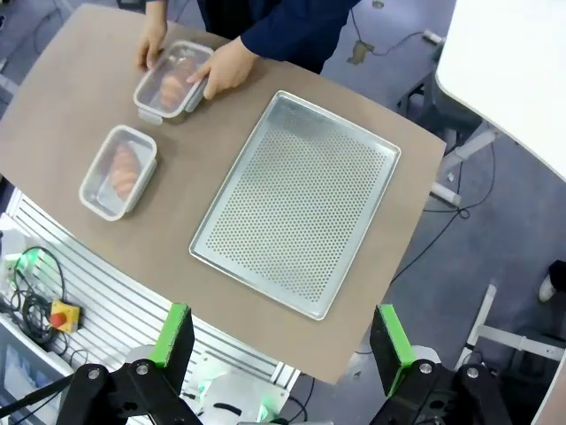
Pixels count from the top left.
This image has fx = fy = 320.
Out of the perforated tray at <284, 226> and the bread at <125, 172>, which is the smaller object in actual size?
bread
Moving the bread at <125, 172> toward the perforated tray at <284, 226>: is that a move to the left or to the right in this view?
right
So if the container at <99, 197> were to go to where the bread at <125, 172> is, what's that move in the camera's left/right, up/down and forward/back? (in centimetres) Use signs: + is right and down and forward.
(7.3, -5.2, -0.9)
